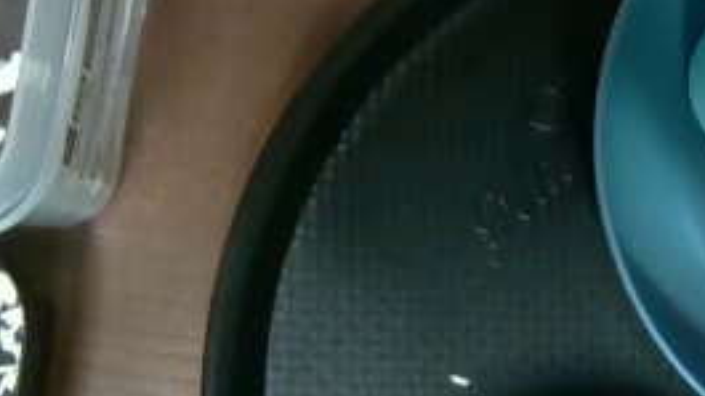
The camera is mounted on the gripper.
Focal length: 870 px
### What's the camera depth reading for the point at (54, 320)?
11.3 inches.

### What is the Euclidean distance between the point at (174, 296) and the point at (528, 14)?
5.9 inches.

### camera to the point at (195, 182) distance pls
11.5 inches.

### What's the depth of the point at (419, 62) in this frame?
11.5 inches.

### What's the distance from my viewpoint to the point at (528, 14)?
11.6 inches.

